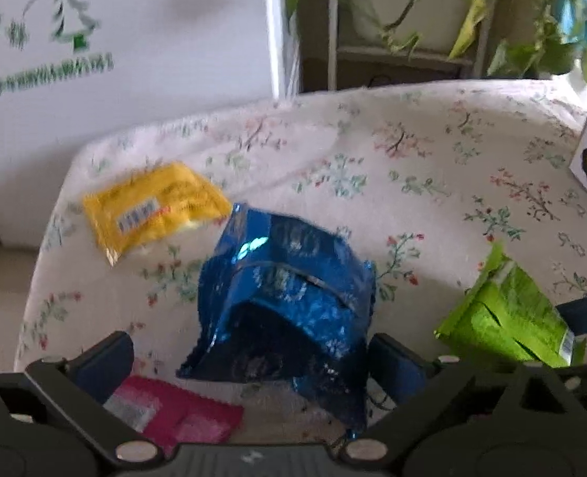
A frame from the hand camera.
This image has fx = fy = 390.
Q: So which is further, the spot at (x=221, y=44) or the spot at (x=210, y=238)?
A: The spot at (x=221, y=44).
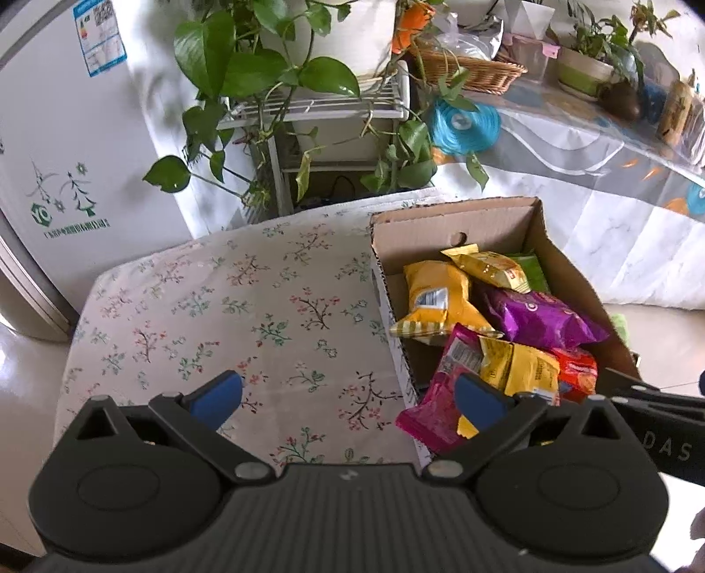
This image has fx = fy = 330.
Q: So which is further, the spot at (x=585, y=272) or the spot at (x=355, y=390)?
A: The spot at (x=585, y=272).
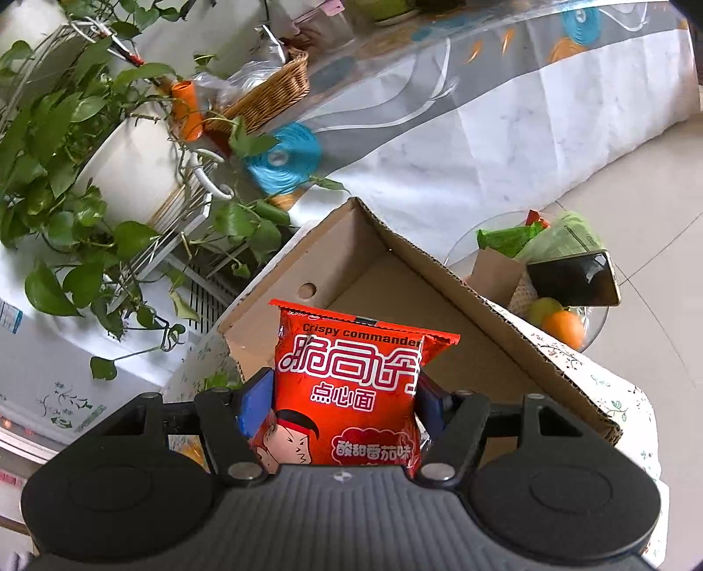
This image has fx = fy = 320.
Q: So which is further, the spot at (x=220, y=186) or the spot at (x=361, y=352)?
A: The spot at (x=220, y=186).
